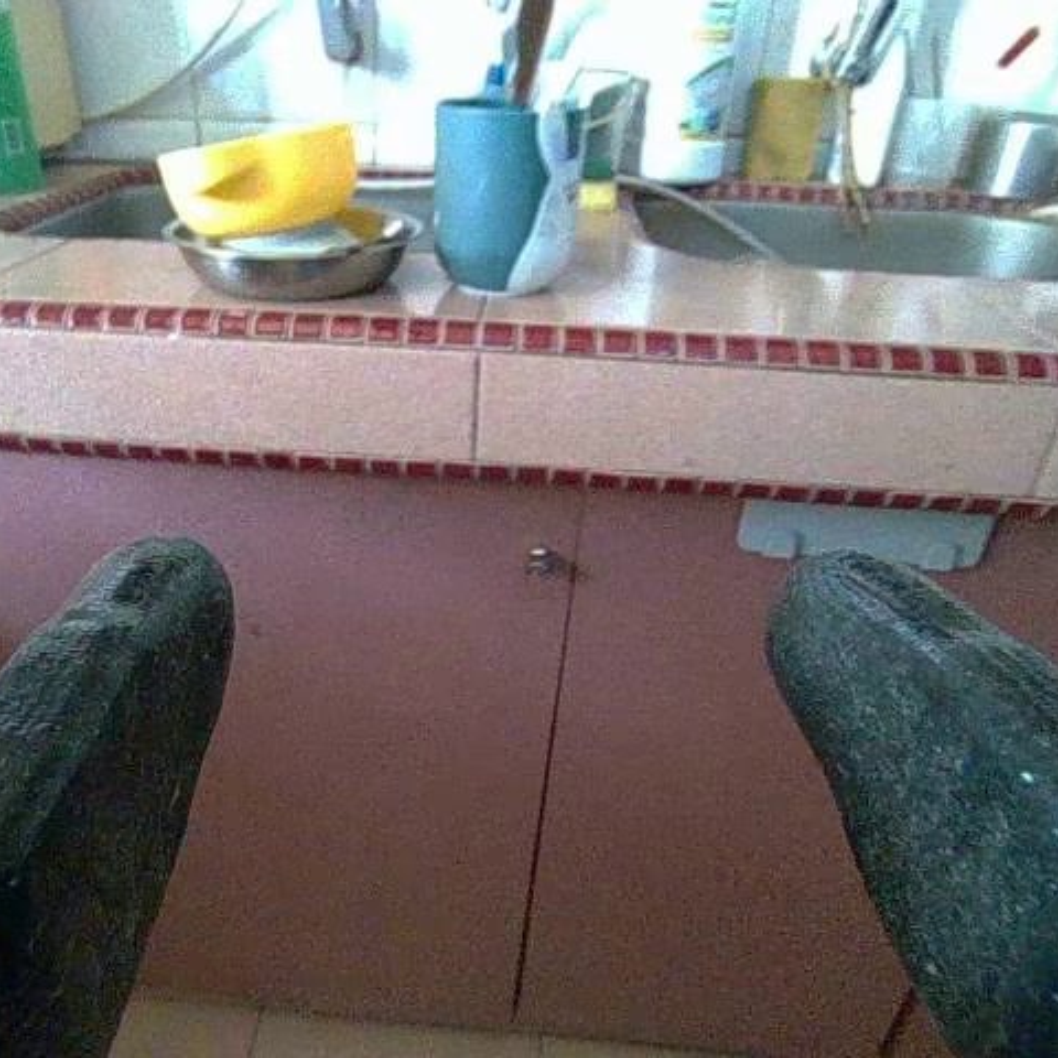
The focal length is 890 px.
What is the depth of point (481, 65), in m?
0.82
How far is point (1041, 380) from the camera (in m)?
0.42
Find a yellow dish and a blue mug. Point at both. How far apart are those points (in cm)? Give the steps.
Yellow dish: at (274, 181), depth ~ 44.9 cm
Blue mug: at (505, 155), depth ~ 44.2 cm
Gap in the image plane ~ 11.8 cm
Depth gap = 44.9 - 44.2 = 0.7 cm
Straight-line distance = sqrt(gap in the image plane**2 + depth gap**2) = sqrt(11.8**2 + 0.7**2) = 11.8 cm
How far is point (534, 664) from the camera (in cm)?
60.6
